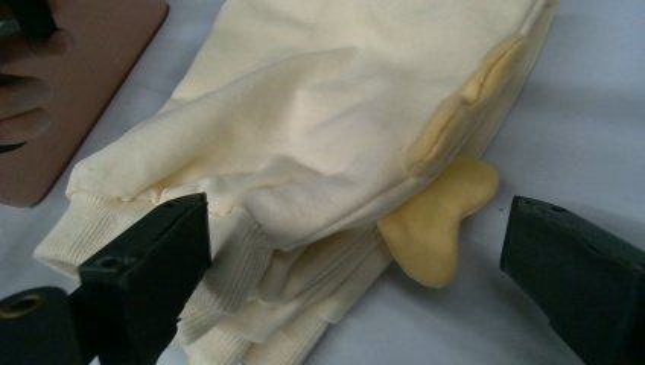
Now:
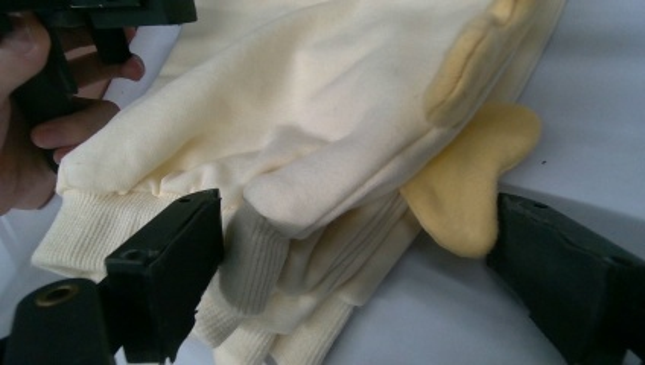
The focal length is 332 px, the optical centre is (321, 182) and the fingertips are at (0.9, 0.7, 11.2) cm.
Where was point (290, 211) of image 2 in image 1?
[284, 224]
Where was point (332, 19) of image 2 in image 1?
[332, 65]
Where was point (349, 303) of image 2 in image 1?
[324, 319]
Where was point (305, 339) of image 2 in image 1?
[279, 350]
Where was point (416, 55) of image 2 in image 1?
[402, 112]
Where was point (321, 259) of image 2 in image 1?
[302, 273]
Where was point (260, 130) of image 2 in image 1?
[259, 155]
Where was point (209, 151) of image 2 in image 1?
[209, 169]
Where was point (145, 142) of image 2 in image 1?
[153, 155]
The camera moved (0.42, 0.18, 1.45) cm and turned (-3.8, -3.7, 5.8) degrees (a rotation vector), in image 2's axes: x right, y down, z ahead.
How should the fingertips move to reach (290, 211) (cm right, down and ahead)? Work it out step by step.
In image 1: (284, 224)
Lens distortion: small
Without the rotation = (284, 224) rotated by (3.8, 3.7, -5.8) degrees = (309, 204)
Shift in x = 309 − 290 = 19 px
Pixels from centre = 309 − 321 = -12 px
Depth = (focal length × move right − pixels from centre × move ahead) / shift = (332 × 0.42 − (-12) × 1.45) / 19 = (139.44 − (-17.4)) / 19 = 156.84 / 19 = 8.3 cm
Right of the camera = (x − centre x) × depth / focal length = (290 − 321) × 8.3 / 332 = -0.8 cm
Down from the camera = (y − centre y) × depth / focal length = (211 − 182) × 8.3 / 332 = 0.7 cm
Offset = (right, down, depth) − fingertips = (-0.8, 0.7, 8.3) − (0.9, 0.7, 11.2) = (-1.7, 0.0, -2.9) cm
Is that point where the fingertips would close? maybe
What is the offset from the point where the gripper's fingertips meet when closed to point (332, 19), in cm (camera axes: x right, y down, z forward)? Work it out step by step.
In image 1: (332, 65)
Lens distortion: small
Without the rotation = (332, 65) rotated by (3.8, 3.7, -5.8) degrees = (341, 38)
Shift in y = 38 − 19 = 19 px
Pixels from centre = 38 − 182 = -144 px
Depth = (focal length × move down − pixels from centre × move ahead) / shift = (332 × 0.18 − (-144) × 1.45) / 19 = (59.76 − (-208.8)) / 19 = 268.56 / 19 = 14.1 cm
Right of the camera = (x − centre x) × depth / focal length = (332 − 321) × 14.1 / 332 = 0.5 cm
Down from the camera = (y − centre y) × depth / focal length = (19 − 182) × 14.1 / 332 = -6.9 cm
Offset = (right, down, depth) − fingertips = (0.5, -6.9, 14.1) − (0.9, 0.7, 11.2) = (-0.4, -7.6, 2.9) cm
Is that point where the fingertips would close? no
